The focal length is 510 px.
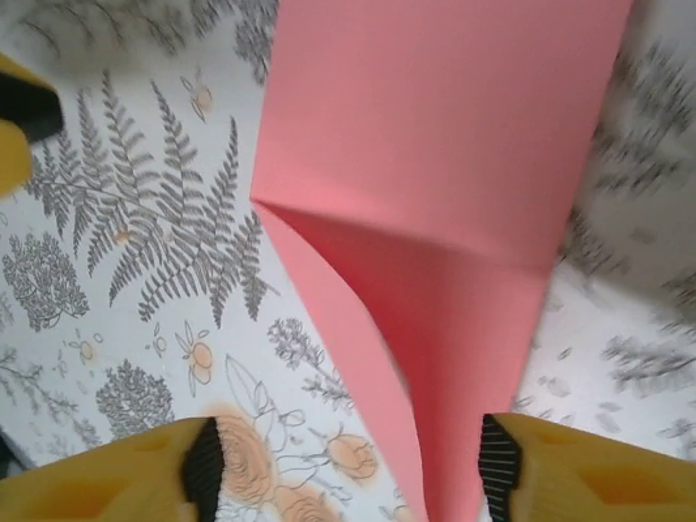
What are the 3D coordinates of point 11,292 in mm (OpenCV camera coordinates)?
(-185, 18, 278)

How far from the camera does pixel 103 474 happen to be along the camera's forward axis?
0.234 ft

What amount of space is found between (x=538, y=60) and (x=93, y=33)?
178 mm

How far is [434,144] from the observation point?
0.463ft

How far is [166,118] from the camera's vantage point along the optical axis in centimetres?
19.3

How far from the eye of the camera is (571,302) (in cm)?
13.1

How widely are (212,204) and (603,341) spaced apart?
0.445 ft

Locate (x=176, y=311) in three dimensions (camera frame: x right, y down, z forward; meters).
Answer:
(-0.070, 0.021, 0.209)

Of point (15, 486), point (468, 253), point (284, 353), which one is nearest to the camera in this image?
point (15, 486)

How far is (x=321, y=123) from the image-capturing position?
158 millimetres

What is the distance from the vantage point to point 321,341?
0.174m

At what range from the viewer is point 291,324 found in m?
0.179

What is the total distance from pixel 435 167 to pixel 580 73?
43 mm

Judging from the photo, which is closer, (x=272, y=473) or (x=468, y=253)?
(x=468, y=253)

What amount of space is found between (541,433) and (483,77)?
0.090 metres

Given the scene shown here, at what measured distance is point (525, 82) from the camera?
12.6 cm

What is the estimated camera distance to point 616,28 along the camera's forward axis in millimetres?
114

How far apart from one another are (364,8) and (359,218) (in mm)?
61

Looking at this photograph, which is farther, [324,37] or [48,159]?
[48,159]

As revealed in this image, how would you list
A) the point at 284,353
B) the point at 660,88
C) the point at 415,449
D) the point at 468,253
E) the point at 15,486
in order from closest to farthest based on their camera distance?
the point at 15,486 < the point at 660,88 < the point at 468,253 < the point at 415,449 < the point at 284,353

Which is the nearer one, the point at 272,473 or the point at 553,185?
the point at 553,185

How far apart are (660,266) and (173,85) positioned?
0.554 ft

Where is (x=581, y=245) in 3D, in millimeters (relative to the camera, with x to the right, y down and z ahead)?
(58, -4, 127)
